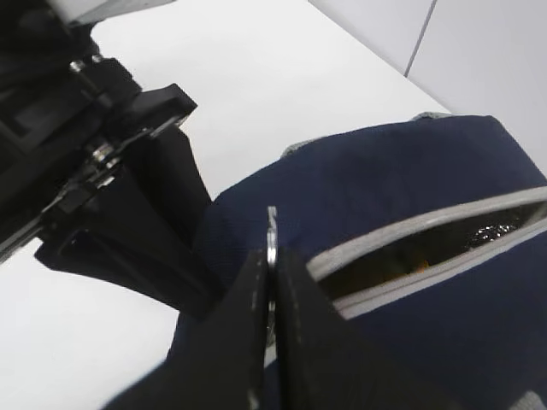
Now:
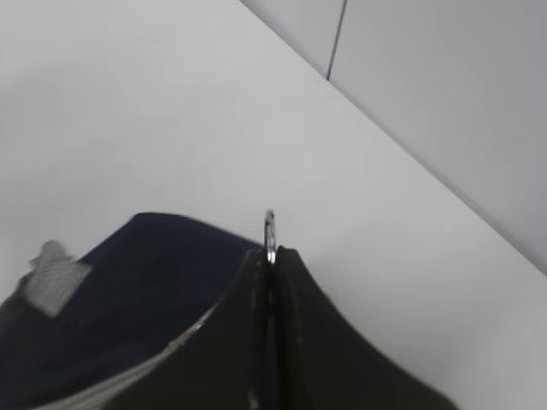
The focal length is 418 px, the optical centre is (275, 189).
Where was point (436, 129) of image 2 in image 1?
[520, 123]
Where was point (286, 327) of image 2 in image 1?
on the gripper
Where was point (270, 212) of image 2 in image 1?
hidden
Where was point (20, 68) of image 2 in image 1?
[142, 64]
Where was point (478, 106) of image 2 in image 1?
out of view
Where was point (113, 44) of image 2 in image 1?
[218, 47]
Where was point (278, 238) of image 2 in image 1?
hidden
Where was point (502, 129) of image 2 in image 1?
out of view
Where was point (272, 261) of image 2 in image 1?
on the gripper
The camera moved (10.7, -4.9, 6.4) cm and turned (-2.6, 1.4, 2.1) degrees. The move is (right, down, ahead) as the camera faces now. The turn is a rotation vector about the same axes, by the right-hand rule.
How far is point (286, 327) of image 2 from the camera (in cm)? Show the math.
Same point in image 1: it moves with the camera, so can't triangulate
Depth by eye ≈ 8.1 cm
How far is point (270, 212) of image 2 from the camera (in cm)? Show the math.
Same point in image 1: hidden, so can't triangulate
Depth by eye ≈ 41.3 cm
